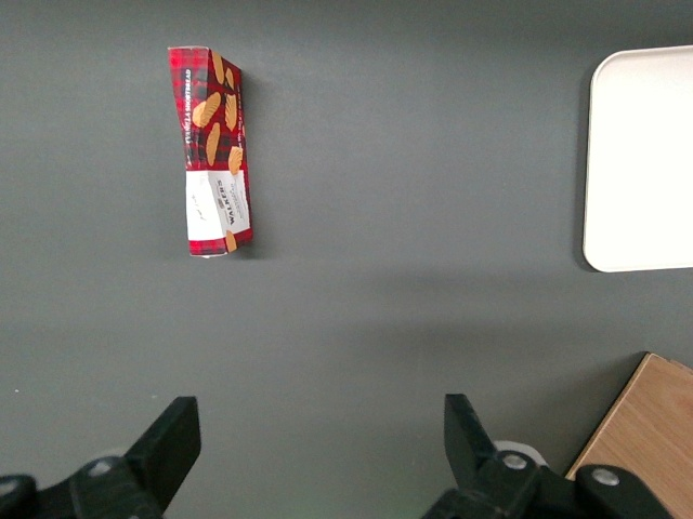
measured distance the spot at pixel (506, 160) to the red cookie box at (213, 151): 35 cm.
measured distance the spot at pixel (427, 300) to the tray at (644, 158): 32 cm.
measured distance the spot at pixel (671, 77) to the spot at pixel (24, 145): 80 cm.
measured distance the spot at pixel (567, 377) to the spot at pixel (423, 362): 20 cm.
the red cookie box at (213, 151) range from camera: 46 cm.
measured depth of the spot at pixel (423, 362): 58 cm.
